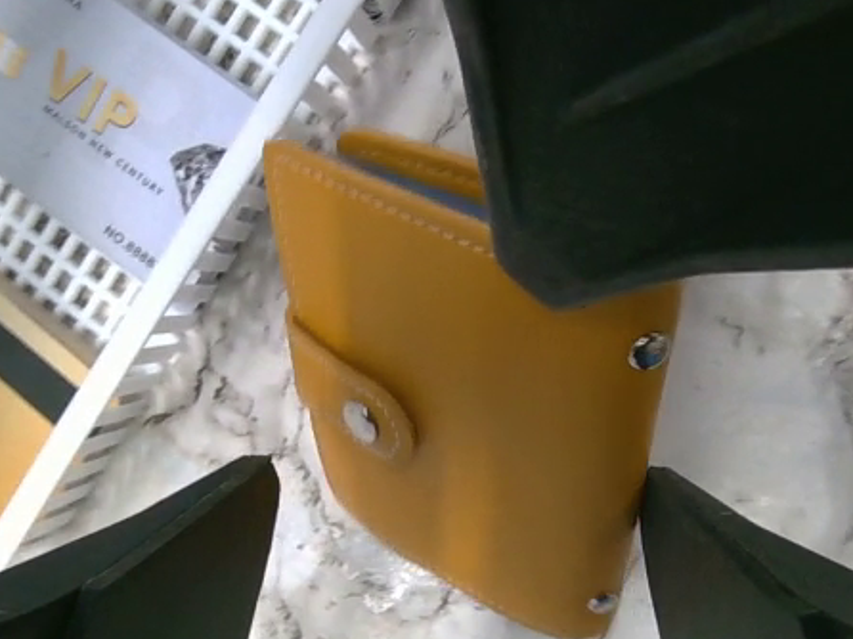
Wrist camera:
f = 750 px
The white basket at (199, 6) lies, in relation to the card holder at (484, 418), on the left side of it in the image.
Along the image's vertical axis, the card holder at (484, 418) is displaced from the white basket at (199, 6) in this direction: down.
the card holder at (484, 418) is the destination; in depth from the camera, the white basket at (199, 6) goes closer
